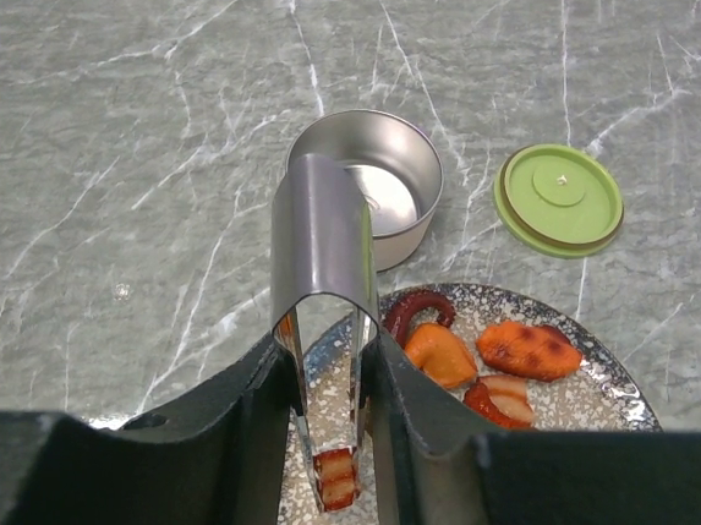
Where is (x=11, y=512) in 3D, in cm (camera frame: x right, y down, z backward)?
(-2.2, 1.6, -3.0)

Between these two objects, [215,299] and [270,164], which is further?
[270,164]

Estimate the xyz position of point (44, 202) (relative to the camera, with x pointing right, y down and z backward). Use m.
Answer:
(-0.249, -0.049, -0.388)

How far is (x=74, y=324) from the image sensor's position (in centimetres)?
34.3

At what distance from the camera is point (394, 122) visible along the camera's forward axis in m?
0.375

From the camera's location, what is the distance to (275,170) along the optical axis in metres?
0.421

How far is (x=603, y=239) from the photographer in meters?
0.397

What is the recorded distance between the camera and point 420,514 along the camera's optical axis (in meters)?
0.056

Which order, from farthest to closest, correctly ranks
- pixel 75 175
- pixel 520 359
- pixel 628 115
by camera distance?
pixel 628 115 → pixel 75 175 → pixel 520 359

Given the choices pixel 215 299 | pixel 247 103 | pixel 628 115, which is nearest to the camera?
pixel 215 299

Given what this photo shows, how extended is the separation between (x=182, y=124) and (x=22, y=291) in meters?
0.193

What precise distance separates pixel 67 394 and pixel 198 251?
13.5cm

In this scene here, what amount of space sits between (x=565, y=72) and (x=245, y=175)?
1.172ft

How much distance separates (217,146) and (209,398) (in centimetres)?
37.7

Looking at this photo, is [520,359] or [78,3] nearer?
[520,359]

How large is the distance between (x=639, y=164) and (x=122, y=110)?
488 millimetres

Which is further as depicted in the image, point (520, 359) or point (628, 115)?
point (628, 115)

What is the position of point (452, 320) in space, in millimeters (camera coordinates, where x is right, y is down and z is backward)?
(75, 43, -354)

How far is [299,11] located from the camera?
1.713 feet

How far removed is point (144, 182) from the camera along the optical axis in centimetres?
40.5

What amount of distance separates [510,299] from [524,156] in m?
0.148

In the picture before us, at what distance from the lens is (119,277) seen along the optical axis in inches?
14.30

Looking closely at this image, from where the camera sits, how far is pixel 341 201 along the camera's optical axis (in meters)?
0.141
